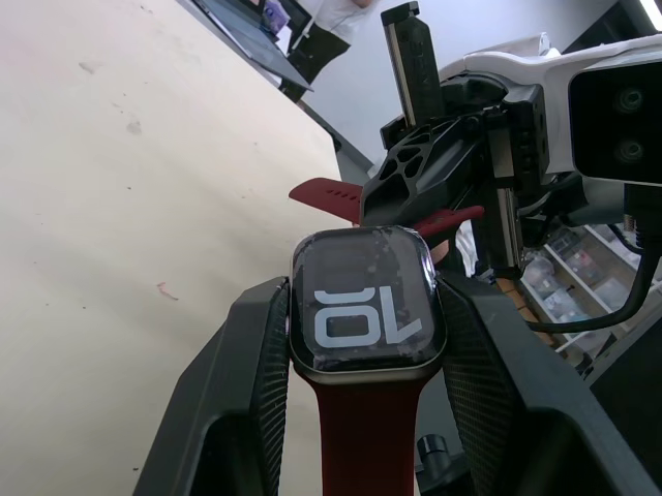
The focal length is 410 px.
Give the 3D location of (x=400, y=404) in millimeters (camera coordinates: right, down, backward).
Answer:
(16, 34, -87)

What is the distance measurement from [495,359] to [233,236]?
19.4 cm

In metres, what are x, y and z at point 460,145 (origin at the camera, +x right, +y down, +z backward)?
(0.048, -0.037, -0.145)

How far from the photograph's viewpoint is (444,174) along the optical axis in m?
0.126

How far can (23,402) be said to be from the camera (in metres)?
0.110

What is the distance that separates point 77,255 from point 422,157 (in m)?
0.133

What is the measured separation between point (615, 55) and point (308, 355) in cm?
15.3

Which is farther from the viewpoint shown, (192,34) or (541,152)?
(192,34)

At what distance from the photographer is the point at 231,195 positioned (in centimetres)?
26.7

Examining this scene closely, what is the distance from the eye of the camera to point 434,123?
155mm

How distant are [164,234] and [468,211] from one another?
0.475ft

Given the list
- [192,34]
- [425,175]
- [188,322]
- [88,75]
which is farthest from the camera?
[192,34]

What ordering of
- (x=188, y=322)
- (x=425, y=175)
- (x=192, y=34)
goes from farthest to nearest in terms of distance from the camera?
(x=192, y=34)
(x=188, y=322)
(x=425, y=175)

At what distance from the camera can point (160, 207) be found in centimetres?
21.0

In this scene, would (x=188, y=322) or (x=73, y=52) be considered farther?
(x=73, y=52)

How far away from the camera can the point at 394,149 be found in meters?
0.138

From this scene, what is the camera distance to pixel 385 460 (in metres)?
0.091

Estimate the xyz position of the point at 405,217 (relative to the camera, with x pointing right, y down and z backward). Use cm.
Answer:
(2.3, -0.9, -11.7)

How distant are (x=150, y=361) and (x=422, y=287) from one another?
0.107m

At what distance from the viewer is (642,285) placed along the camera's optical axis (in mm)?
182

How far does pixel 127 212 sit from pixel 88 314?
0.063 metres

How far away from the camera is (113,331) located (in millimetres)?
144

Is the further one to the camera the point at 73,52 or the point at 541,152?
the point at 73,52
